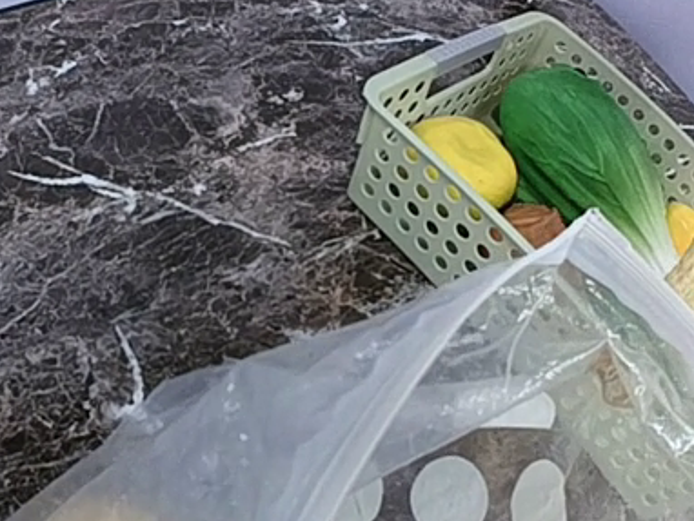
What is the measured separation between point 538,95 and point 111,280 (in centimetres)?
28.2

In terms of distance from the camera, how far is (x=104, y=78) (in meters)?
0.386

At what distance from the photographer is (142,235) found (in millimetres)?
329

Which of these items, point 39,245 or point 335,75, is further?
point 335,75

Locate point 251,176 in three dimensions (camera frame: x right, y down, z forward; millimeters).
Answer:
(-57, -51, 370)

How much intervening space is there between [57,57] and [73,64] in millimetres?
15

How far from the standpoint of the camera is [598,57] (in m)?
0.412

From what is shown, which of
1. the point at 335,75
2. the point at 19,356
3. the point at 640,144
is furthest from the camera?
the point at 335,75

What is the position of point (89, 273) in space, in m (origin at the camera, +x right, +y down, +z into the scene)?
(-0.134, 0.005, 0.307)

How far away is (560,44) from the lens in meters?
0.429

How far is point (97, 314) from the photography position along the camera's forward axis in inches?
11.66

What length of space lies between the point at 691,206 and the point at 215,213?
1.085 feet

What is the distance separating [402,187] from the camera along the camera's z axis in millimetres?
335

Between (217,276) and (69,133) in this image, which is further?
(69,133)

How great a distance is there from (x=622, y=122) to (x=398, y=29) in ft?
0.680

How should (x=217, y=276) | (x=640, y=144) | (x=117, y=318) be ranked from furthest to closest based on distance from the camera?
(x=640, y=144) → (x=217, y=276) → (x=117, y=318)

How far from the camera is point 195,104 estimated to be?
392mm

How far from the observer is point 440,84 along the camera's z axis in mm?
467

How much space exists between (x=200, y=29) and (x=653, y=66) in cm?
48.4

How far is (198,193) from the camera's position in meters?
0.354

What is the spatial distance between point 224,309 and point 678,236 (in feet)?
0.973

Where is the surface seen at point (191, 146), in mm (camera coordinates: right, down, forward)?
(-94, -72, 372)

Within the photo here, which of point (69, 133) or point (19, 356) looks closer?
point (19, 356)
